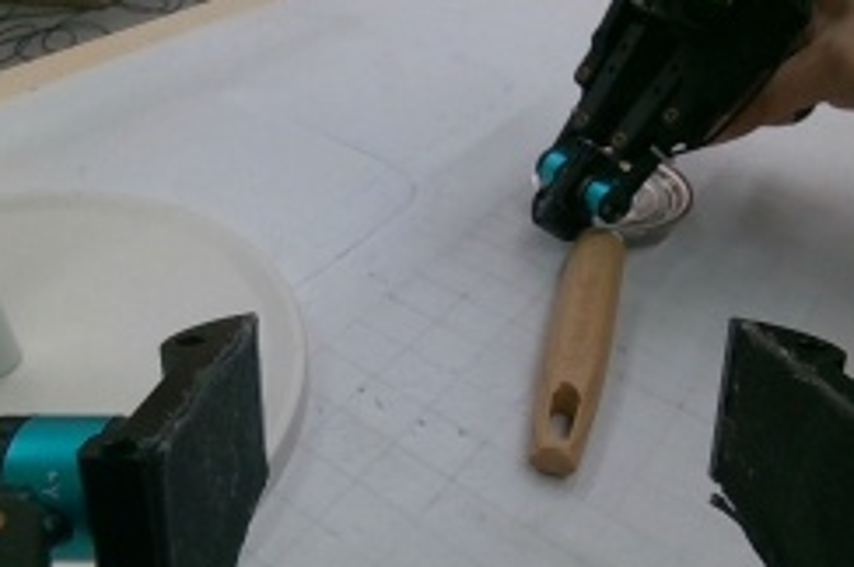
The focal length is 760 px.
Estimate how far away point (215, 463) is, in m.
0.085
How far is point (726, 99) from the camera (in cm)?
28.8
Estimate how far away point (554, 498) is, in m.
0.239
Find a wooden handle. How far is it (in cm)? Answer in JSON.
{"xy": [582, 313], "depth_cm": 27.9}
